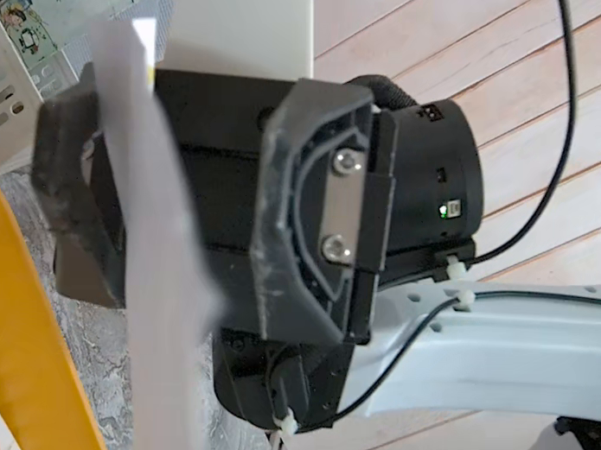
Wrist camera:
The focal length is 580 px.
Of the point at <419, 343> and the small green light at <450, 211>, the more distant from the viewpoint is the point at <419, 343>.
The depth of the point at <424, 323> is 0.296 metres.
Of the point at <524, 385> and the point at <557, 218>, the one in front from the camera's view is the point at <524, 385>.
